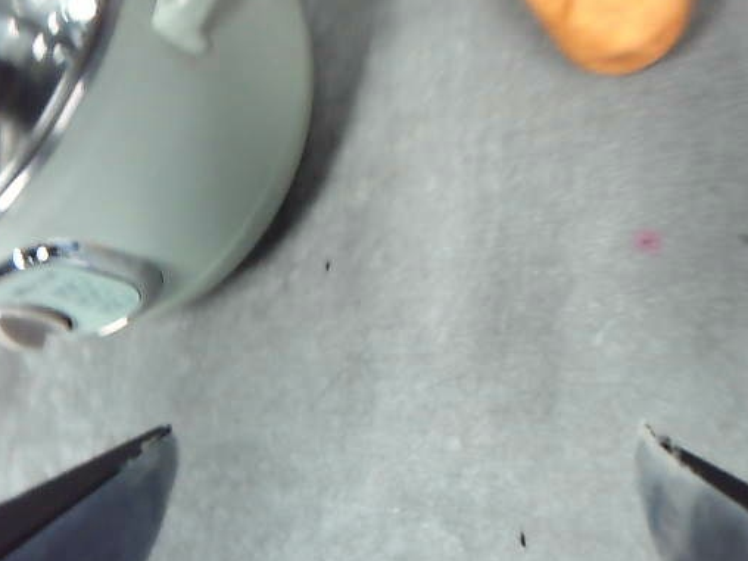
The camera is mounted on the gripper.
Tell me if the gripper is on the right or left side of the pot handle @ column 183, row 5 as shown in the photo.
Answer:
right
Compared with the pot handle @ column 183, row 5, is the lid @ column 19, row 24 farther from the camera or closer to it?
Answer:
farther
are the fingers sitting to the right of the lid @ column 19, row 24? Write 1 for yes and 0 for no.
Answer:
1
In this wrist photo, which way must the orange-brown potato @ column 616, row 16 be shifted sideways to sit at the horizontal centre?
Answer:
left
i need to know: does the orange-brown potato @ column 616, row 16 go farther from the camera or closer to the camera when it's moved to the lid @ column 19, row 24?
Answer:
farther
